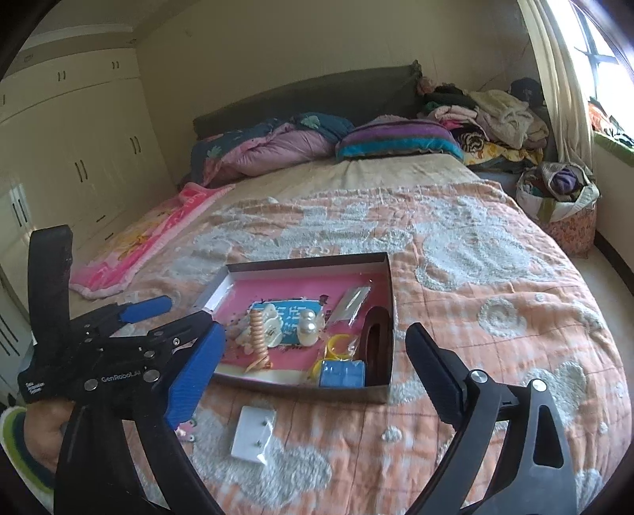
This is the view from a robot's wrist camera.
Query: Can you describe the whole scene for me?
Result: This is a bedroom with a large bed under a patterned cover, and an open box of small things sits on it. Folded bedding and a heap of clothes are piled near the headboard, with pale cupboards on the left and a window on the right. The black jaws of a gripper show in the foreground, with a hand at the lower left.
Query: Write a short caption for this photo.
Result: A hand-held gripper reaches toward an open box of small items on a bed.
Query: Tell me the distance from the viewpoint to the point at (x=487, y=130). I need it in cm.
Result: 108.0 cm
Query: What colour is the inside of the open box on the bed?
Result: Pink
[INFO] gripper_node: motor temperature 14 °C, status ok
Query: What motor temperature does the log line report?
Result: The log line reports a motor temperature of 14 °C.
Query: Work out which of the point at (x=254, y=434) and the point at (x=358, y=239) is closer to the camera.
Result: the point at (x=254, y=434)
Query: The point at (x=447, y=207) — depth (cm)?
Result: 52.0 cm
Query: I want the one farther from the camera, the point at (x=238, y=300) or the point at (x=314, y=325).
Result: the point at (x=238, y=300)
